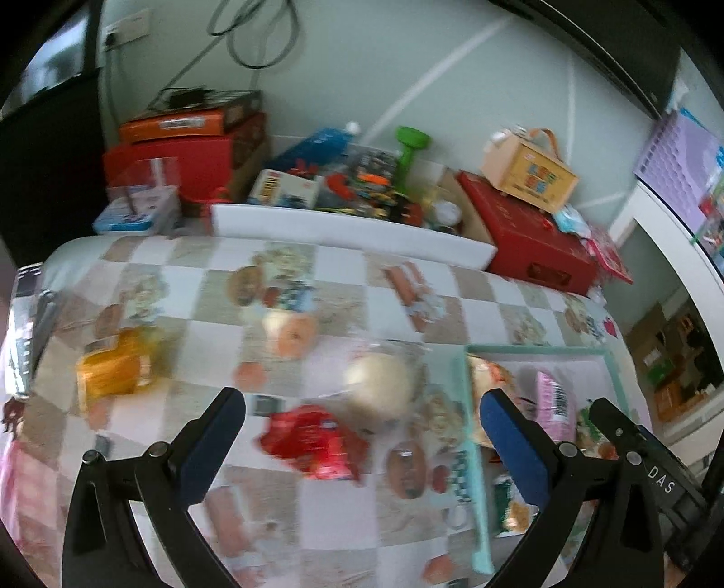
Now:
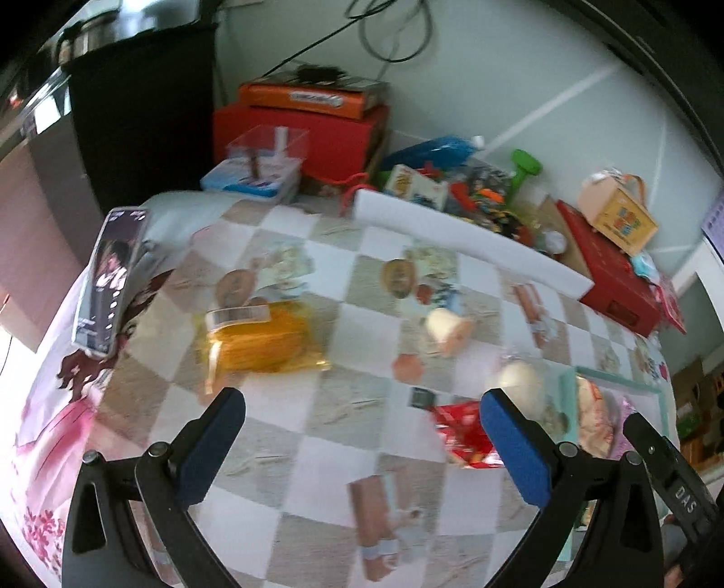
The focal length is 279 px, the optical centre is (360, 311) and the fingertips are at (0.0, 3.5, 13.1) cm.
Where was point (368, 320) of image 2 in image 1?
[211, 333]
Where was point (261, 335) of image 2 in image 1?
[110, 361]
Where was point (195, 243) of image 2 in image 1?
[80, 286]
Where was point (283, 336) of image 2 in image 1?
[126, 360]
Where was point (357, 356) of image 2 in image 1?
[200, 370]
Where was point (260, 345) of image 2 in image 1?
[110, 370]
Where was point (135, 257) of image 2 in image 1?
[38, 309]
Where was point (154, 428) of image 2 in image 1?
[62, 453]
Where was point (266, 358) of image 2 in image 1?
[117, 381]
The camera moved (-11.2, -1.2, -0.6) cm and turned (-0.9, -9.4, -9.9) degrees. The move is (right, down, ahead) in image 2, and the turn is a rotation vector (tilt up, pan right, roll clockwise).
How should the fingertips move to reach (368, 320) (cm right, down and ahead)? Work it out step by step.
Match in image 1: (211, 333)
Lens distortion: too large to triangulate
Depth ≈ 27.0 cm
Right of the camera = (x - centre x) · depth / focal length = (368 - 360) · 27.0 / 279 = 0.8 cm
Down from the camera = (y - centre y) · depth / focal length = (320 - 311) · 27.0 / 279 = 0.9 cm
Offset = (right, down, depth) - fingertips = (0.8, 0.9, 27.0) - (0.0, 3.5, 13.1) = (0.8, -2.6, 13.9) cm
Between the fingers? no
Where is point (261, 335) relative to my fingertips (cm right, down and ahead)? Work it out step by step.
Match in image 1: (110, 361)
Lens distortion: too large to triangulate
Depth ≈ 19.7 cm
Right of the camera ≈ -7.3 cm
Down from the camera ≈ 1.8 cm
Offset = (right, down, depth) - fingertips = (-7.3, 1.8, 19.7) - (0.0, 3.5, 13.1) = (-7.3, -1.7, 6.6) cm
Between the fingers? no
